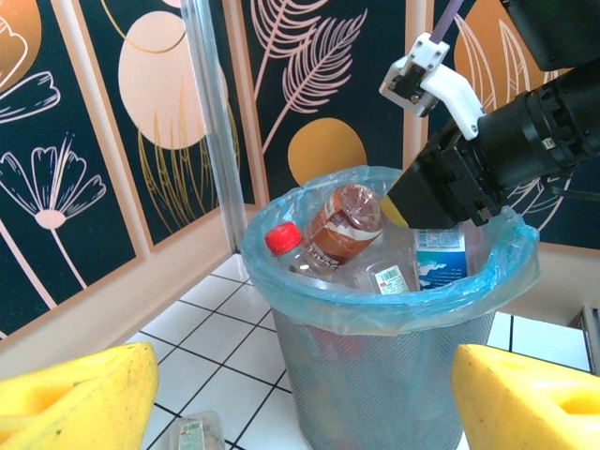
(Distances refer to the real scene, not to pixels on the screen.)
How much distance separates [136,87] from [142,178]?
0.16 metres

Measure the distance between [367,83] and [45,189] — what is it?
0.55 m

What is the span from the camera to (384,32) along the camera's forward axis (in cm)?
59.8

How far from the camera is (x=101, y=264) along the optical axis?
0.65 metres

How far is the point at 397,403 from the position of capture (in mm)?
331

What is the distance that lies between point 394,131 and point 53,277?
2.024ft

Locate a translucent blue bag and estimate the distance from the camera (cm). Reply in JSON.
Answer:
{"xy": [394, 305], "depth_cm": 25.6}

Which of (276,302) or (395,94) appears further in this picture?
(276,302)

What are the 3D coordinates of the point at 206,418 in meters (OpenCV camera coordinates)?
(-0.110, 0.230, 0.443)

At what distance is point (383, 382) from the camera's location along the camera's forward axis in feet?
1.05

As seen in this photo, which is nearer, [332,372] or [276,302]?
[276,302]

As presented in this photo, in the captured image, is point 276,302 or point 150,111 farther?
point 150,111

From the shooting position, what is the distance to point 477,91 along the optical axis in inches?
22.52

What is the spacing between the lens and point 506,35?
524 mm

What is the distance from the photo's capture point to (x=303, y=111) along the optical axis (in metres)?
0.73

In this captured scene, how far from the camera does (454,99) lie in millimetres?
254

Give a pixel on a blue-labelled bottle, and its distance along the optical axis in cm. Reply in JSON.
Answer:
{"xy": [441, 255], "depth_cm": 30.5}

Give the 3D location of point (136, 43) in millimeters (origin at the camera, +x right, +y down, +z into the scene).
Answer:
(-283, -321, 643)

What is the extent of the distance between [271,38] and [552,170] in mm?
595
